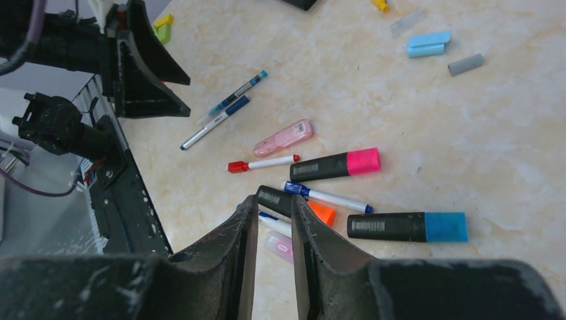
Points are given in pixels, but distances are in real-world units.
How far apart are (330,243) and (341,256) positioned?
0.038ft

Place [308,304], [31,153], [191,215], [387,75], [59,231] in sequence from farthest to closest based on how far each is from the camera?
[31,153]
[59,231]
[191,215]
[387,75]
[308,304]

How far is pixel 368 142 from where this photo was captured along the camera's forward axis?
1.079 ft

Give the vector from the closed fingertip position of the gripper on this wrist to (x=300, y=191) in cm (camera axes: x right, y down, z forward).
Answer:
(2.4, 1.3, 18.7)

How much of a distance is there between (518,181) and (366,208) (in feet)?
0.44

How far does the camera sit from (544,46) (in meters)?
0.28

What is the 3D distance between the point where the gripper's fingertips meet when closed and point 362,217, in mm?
168

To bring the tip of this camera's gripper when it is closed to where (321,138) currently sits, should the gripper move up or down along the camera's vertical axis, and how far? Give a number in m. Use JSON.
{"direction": "up", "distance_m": 0.050}

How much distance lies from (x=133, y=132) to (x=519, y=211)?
61.6 centimetres

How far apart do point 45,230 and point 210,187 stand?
44.1cm

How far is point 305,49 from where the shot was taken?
16.95 inches

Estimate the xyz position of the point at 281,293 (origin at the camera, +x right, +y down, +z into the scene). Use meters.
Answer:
(-0.001, 0.143, 0.314)

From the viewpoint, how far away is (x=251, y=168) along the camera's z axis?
0.39m

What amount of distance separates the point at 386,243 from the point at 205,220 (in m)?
0.24

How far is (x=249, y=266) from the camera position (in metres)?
0.11

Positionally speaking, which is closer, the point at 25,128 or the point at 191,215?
the point at 191,215

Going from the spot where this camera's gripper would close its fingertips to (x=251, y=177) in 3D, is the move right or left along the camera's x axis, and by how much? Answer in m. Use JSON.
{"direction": "left", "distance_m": 0.038}

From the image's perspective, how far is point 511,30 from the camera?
11.67 inches

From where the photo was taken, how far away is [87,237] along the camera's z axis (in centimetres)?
51.4

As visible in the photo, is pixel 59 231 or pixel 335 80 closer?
pixel 335 80

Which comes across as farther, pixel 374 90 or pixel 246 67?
pixel 246 67

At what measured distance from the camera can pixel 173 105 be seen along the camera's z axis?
1.180 ft

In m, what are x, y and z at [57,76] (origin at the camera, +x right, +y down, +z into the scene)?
(-0.582, -0.221, 0.734)

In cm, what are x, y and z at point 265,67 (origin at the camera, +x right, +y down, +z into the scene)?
(-2.9, -15.2, 45.9)

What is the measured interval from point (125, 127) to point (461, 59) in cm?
60.2

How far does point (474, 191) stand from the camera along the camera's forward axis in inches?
10.30

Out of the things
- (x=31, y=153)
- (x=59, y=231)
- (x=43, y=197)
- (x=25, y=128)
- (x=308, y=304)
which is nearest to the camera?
(x=308, y=304)
